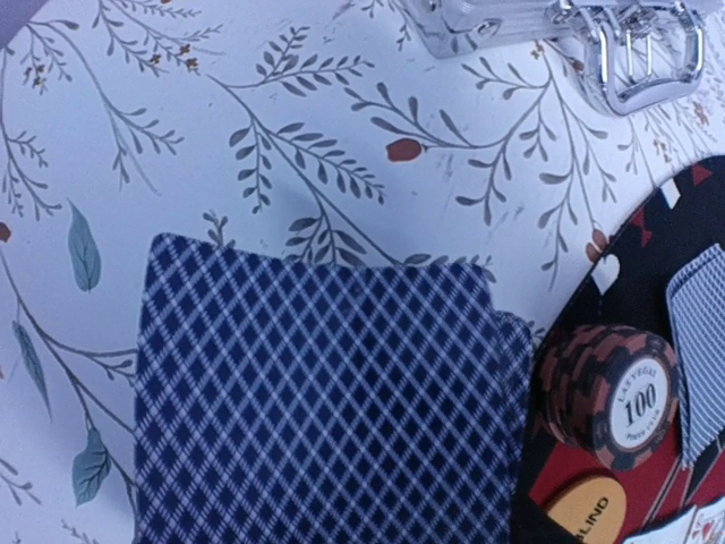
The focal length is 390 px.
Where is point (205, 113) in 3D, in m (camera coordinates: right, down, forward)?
(-0.045, -0.045, 0.100)

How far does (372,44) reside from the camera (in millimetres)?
110

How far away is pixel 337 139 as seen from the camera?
0.106m

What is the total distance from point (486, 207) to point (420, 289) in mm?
35

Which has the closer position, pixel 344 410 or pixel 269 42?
pixel 344 410

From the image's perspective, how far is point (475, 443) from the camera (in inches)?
3.10

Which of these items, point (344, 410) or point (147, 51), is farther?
point (147, 51)

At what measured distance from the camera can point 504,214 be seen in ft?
0.368

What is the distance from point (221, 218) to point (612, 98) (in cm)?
13.8

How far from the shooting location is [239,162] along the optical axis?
10.1 cm

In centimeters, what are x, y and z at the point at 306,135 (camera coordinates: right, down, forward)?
(-1.5, -3.7, 10.5)

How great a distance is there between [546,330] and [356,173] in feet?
0.249

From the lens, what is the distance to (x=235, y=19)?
10.4 cm

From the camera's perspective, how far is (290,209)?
0.102m

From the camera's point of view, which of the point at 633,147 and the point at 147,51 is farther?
the point at 633,147

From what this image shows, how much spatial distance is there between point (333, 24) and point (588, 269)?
118mm

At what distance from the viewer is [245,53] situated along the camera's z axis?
104 millimetres

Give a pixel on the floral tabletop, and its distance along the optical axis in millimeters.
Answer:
[171,137], 98 millimeters
